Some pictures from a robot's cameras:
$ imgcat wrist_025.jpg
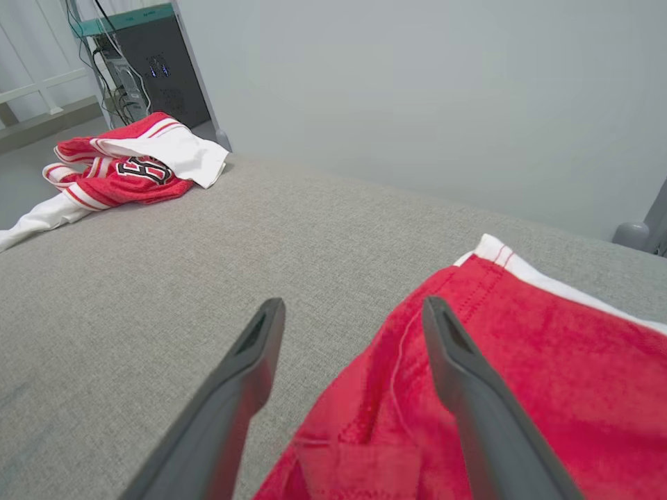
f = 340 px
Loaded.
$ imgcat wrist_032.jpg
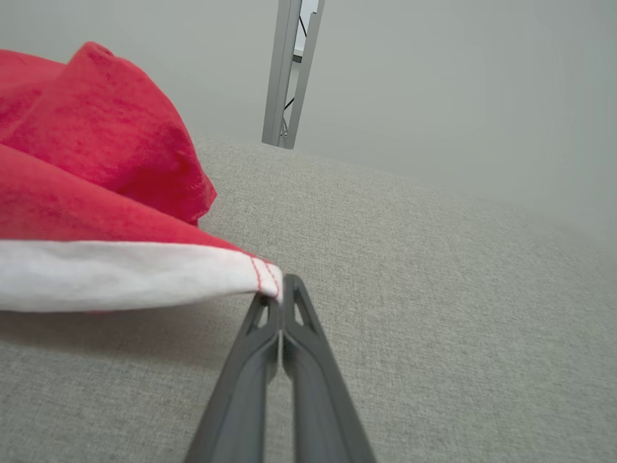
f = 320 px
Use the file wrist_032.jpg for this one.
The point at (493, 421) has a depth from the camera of 14.5 cm.
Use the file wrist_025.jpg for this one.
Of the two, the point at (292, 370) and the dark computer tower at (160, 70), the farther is the dark computer tower at (160, 70).
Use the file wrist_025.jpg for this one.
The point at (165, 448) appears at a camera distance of 5.9 cm.
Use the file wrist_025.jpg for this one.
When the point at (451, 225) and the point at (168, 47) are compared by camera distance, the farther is the point at (168, 47).
